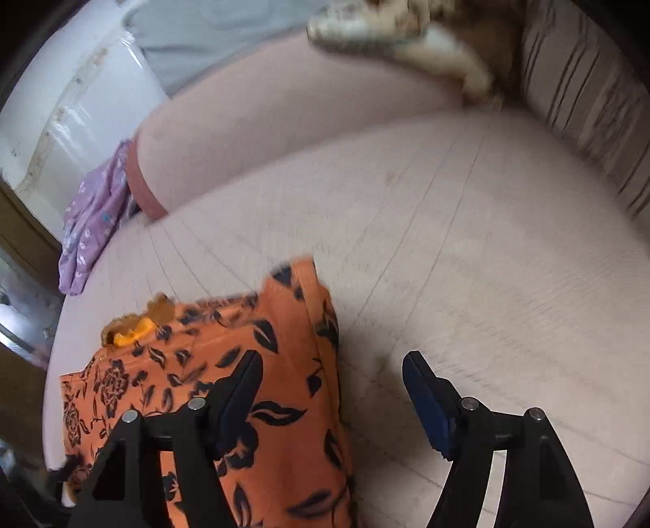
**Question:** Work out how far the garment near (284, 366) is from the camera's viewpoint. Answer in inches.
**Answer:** Around 5.5in

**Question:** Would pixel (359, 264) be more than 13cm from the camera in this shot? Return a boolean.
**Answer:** True

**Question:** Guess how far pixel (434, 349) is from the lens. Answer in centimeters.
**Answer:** Around 15.0cm

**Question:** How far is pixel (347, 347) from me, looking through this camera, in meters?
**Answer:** Around 0.170m

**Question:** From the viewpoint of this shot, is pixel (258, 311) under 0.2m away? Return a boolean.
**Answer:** True

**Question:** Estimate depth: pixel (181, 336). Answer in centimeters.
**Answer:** Around 19.1cm

